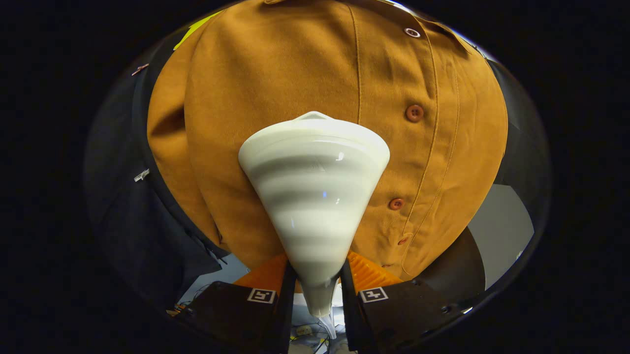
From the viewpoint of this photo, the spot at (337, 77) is eight centimetres away.
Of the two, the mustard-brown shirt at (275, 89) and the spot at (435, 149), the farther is the spot at (435, 149).
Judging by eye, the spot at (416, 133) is eleven centimetres from the camera.
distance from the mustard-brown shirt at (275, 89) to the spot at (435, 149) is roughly fourteen centimetres
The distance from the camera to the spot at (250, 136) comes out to ten centimetres.
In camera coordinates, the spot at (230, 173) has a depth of eleven centimetres.
